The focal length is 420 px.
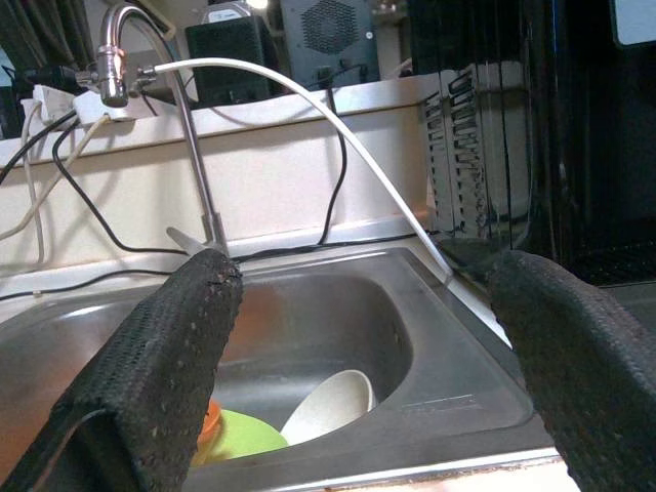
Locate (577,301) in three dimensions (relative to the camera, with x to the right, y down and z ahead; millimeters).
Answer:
(44, 9, 72)

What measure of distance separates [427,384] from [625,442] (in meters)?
0.208

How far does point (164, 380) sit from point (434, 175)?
0.434m

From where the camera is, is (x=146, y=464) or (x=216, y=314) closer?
(x=146, y=464)

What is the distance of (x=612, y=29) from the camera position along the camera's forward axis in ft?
0.802

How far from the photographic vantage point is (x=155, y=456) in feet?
0.207

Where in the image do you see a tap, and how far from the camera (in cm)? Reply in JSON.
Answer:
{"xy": [114, 78], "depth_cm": 35.5}

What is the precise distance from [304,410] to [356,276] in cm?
16.8

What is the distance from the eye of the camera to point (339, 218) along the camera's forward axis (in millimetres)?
627

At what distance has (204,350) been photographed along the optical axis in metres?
0.079

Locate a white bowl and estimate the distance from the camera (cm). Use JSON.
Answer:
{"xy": [331, 403], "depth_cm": 45.7}

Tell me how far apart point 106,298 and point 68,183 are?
195 mm

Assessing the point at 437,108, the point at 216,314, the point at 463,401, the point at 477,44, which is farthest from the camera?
the point at 437,108

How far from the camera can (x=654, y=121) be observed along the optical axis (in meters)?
0.278

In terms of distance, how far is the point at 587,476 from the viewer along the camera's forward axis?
0.070 meters

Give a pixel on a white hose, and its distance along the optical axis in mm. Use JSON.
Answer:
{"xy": [367, 158], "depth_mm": 320}

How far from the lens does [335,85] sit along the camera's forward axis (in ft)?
2.003

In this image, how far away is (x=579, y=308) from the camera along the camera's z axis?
7.1 centimetres

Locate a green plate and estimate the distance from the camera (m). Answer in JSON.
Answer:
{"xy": [243, 438], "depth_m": 0.459}

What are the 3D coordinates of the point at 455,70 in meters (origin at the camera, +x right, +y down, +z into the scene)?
(0.107, -0.154, 0.349)

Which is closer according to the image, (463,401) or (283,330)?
(463,401)
